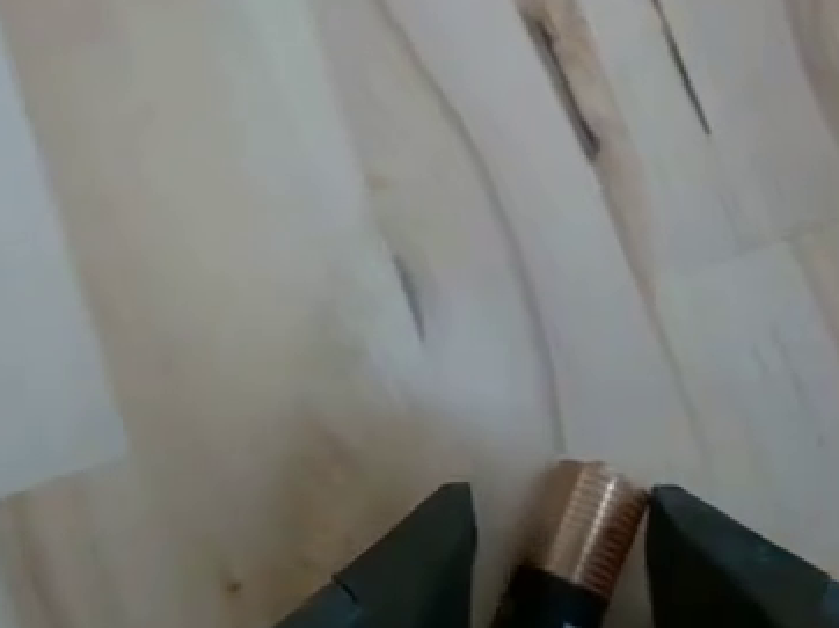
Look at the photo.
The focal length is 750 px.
In this image, how far are the gripper's fingertips from the slim black-and-copper battery near [555, 599], in cm?
About 1.3 cm.

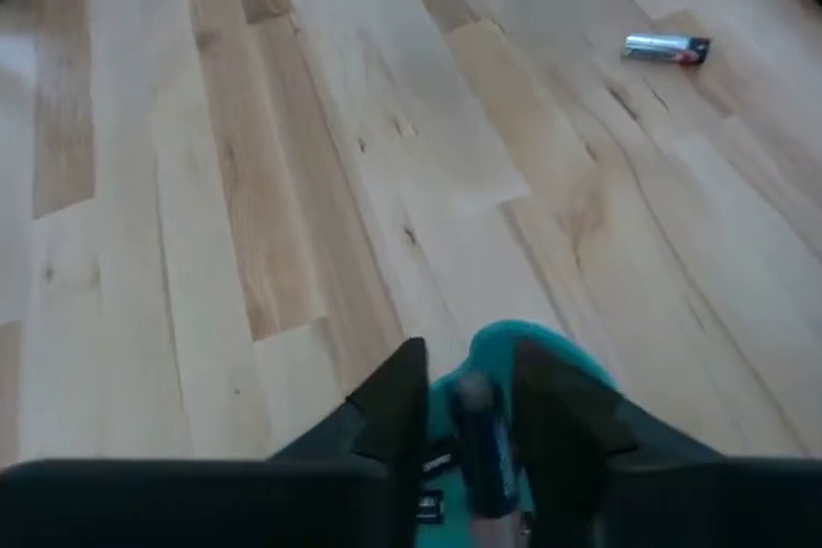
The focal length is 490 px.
In this image, how far are the gripper's fingertips from the small silver battery, in cm?
About 29.1 cm.

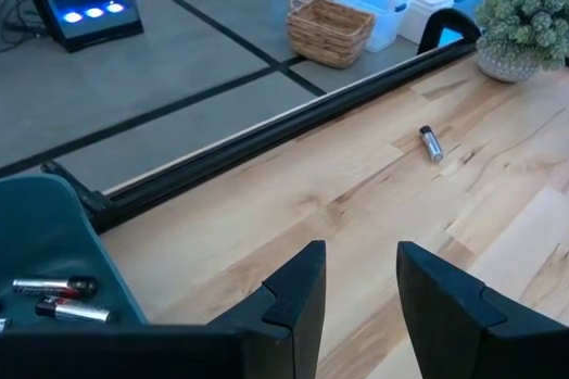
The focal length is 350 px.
In this image, how far are the gripper's fingertips from the small dark-and-silver cylindrical battery near [429, 139], in cm?
About 32.1 cm.

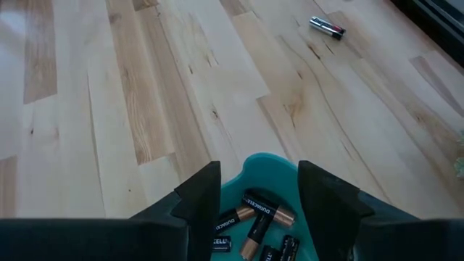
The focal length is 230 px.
In this image, how far are the gripper's fingertips from the small silver battery near [321, 25], in cm?
About 28.8 cm.

